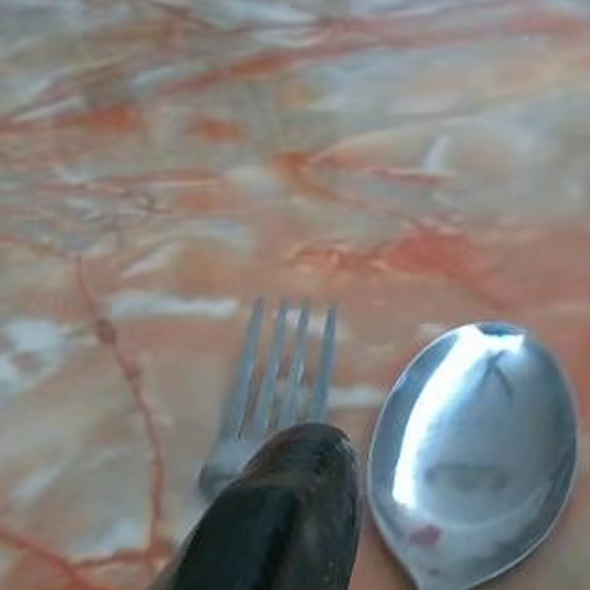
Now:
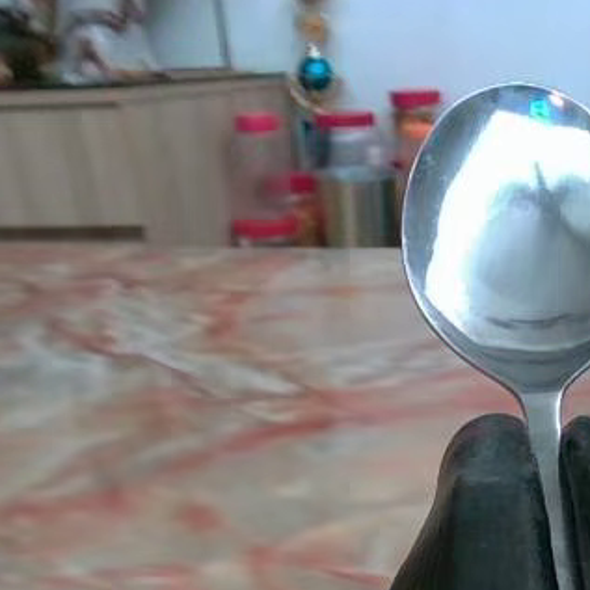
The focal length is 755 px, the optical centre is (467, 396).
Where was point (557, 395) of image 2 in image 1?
moved
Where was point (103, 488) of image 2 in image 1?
[98, 108]
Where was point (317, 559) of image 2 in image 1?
[362, 162]
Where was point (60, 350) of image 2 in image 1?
out of view
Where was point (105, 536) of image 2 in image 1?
[109, 149]
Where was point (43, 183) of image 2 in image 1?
out of view
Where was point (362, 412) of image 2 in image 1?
[393, 36]
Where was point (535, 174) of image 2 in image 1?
moved
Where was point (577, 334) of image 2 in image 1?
moved
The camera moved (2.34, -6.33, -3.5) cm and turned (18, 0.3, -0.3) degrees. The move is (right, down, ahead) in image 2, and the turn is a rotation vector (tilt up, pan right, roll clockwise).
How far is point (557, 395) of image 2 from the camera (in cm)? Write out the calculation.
Match in image 1: it moved, so can't triangulate
Estimated depth ≈ 11.5 cm
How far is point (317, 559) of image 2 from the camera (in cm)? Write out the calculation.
Match in image 1: (362, 162)
Lens distortion: small
Without the rotation = (362, 162) rotated by (-18, -0.3, 0.3) degrees = (363, 406)
Disparity in y = 406 − 559 = -153 px
Pixels from centre = 406 − 396 = 10 px
Depth = (focal length × move down − pixels from centre × move ahead) ÷ disparity = (755 × (-6.33) − 10 × (-3.5)) ÷ (-153) = (-4779.15 − (-35)) ÷ (-153) = -4744.15 ÷ (-153) = 31.0 cm
